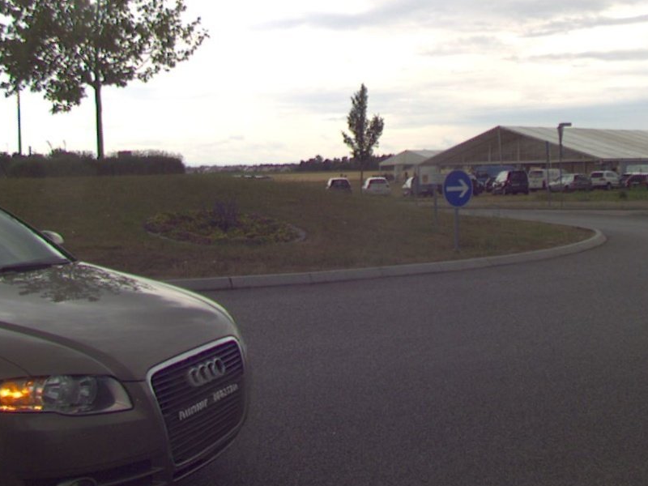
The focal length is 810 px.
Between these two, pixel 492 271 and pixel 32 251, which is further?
pixel 492 271

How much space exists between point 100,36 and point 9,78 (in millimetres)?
4317

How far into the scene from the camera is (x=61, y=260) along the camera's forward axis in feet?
14.7

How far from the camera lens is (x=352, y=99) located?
39378mm

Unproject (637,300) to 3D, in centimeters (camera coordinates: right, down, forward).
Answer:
(332, 58, 874)

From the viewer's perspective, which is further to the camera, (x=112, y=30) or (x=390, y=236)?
(x=112, y=30)

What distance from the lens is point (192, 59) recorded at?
2018 cm

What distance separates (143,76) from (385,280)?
1349 cm

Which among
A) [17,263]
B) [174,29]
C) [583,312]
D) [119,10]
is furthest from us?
[174,29]

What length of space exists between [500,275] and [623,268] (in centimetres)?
220

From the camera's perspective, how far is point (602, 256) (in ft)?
43.3

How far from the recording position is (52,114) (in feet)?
59.4

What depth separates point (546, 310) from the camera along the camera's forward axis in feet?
26.9

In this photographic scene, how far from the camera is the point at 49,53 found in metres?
20.0

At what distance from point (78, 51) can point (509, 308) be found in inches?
552

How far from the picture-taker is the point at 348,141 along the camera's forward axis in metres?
39.7

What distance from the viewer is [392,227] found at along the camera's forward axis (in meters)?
15.0

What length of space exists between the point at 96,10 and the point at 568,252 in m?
13.2

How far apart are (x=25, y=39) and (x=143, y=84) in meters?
4.06

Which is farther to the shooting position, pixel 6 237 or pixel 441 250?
pixel 441 250

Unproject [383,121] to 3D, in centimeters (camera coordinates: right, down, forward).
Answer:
(293, -587, 3977)

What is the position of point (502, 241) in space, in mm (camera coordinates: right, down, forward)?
(3185, -43, 14582)

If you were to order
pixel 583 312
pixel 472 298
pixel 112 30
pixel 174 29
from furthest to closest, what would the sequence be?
pixel 174 29, pixel 112 30, pixel 472 298, pixel 583 312
